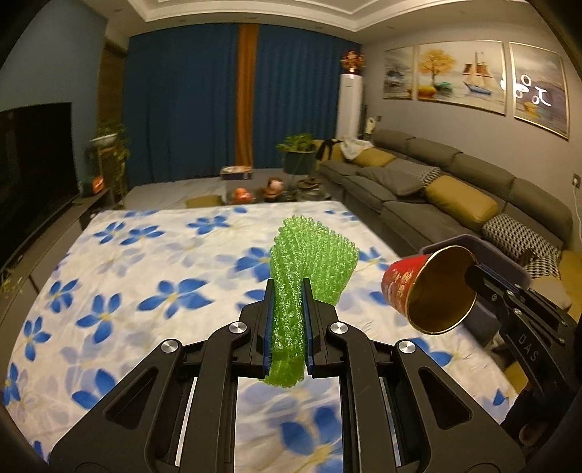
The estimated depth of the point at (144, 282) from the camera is 32 cm.
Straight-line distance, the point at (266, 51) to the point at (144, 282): 342 cm.
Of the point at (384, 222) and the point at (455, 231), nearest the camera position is the point at (455, 231).
